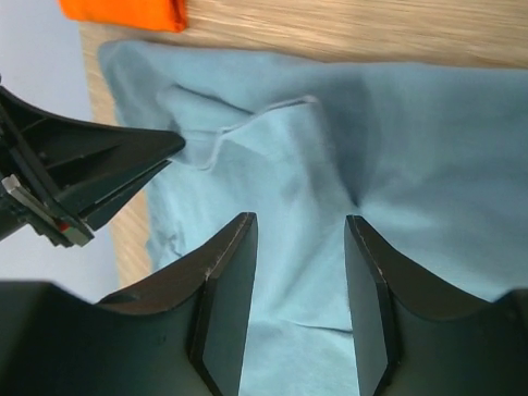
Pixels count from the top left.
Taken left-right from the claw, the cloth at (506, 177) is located 6.8 centimeters to the right.
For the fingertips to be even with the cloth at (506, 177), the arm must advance 0.6 centimeters.
